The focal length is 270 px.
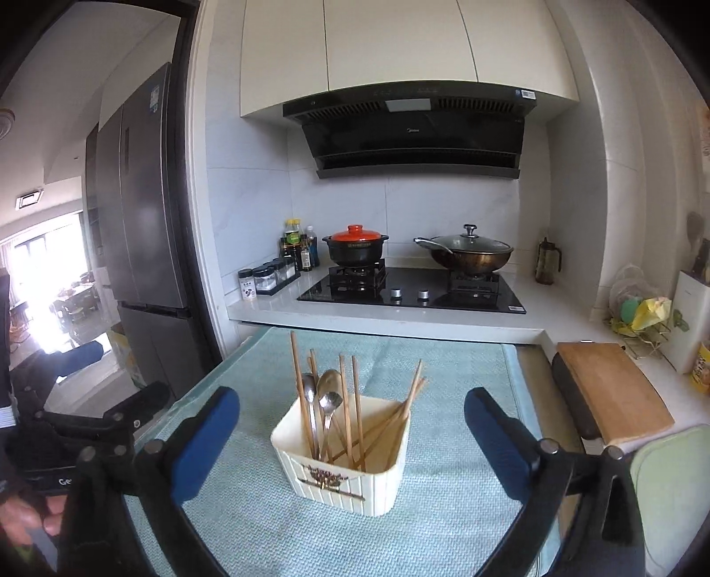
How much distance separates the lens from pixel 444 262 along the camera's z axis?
87.9 centimetres

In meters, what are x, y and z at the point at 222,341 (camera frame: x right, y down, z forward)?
(-0.471, 0.124, 0.922)

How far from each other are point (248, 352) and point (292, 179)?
0.942 m

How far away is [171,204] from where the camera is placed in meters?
0.762

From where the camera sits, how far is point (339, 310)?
83.8 centimetres

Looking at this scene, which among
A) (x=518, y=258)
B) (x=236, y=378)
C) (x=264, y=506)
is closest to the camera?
(x=264, y=506)

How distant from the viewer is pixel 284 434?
1.108ft

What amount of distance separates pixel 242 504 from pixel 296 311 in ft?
1.996

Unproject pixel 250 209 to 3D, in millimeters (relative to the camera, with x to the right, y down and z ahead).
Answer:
(-409, -399, 1013)

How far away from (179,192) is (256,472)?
33.85 inches

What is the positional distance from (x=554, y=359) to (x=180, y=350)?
4.508ft

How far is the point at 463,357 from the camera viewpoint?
645 millimetres

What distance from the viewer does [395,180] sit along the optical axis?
44.77 inches

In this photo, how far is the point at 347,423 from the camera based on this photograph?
1.157 feet

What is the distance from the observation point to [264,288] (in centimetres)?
100.6

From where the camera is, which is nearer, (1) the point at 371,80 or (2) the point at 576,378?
(2) the point at 576,378

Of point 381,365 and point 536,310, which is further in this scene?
point 536,310

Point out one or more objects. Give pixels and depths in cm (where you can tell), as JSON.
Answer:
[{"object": "wooden cutting board", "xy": [612, 391]}, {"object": "cream utensil holder", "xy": [346, 475], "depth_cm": 26.7}, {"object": "teal mat", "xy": [466, 368], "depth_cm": 60.6}]
